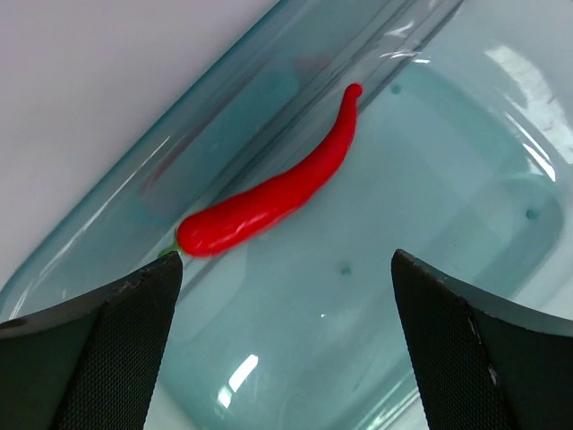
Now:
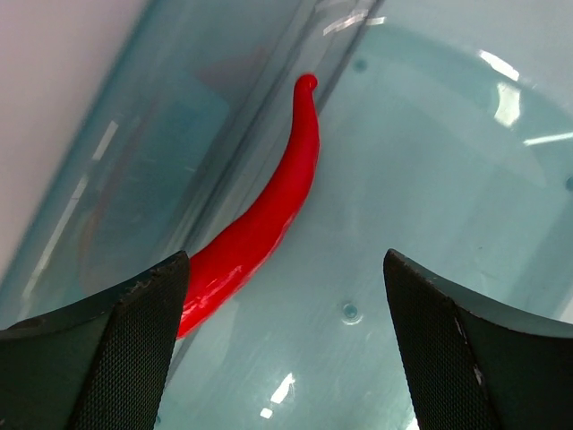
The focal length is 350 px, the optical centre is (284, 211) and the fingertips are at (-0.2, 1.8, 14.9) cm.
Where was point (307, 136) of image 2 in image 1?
[346, 129]
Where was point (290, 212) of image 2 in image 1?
[319, 182]
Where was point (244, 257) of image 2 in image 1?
[274, 206]
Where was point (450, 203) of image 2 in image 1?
[438, 208]
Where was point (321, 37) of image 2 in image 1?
[373, 60]
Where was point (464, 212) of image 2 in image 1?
[447, 217]
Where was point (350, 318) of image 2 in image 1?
[344, 277]
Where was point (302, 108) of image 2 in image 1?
[347, 108]
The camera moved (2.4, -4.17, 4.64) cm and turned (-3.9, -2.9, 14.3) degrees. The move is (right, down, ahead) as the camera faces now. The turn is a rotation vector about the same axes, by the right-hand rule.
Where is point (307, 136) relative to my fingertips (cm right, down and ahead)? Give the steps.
In image 1: (346, 129)
Lens distortion: small
Without the rotation = (346, 129) rotated by (3.9, 2.9, -14.3) degrees = (340, 87)
Disparity in y = 87 − 136 = -49 px
Pixels from centre = 87 − 211 = -124 px
Depth = (focal length × move down − pixels from centre × move ahead) / disparity = (350 × (-4.17) − (-124) × 4.64) / (-49) = (-1459.5 − (-575.36)) / (-49) = -884.14 / (-49) = 18.0 cm
Right of the camera = (x − centre x) × depth / focal length = (307 − 284) × 18.0 / 350 = 1.2 cm
Down from the camera = (y − centre y) × depth / focal length = (136 − 211) × 18.0 / 350 = -3.9 cm
From the fingertips = (right, down, depth) − fingertips = (1.2, -3.9, 18.0) − (-0.2, 1.8, 14.9) = (1.4, -5.7, 3.1) cm
Between the fingers? no
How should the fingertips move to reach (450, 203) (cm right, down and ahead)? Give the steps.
In image 1: (438, 208)
Lens distortion: small
Without the rotation = (438, 208) rotated by (3.9, 2.9, -14.3) degrees = (452, 143)
Disparity in y = 143 − 203 = -60 px
Pixels from centre = 143 − 211 = -68 px
Depth = (focal length × move down − pixels from centre × move ahead) / disparity = (350 × (-4.17) − (-68) × 4.64) / (-60) = (-1459.5 − (-315.52)) / (-60) = -1143.98 / (-60) = 19.1 cm
Right of the camera = (x − centre x) × depth / focal length = (450 − 284) × 19.1 / 350 = 9.1 cm
Down from the camera = (y − centre y) × depth / focal length = (203 − 211) × 19.1 / 350 = -0.4 cm
From the fingertips = (right, down, depth) − fingertips = (9.1, -0.4, 19.1) − (-0.2, 1.8, 14.9) = (9.3, -2.2, 4.2) cm
Between the fingers? no
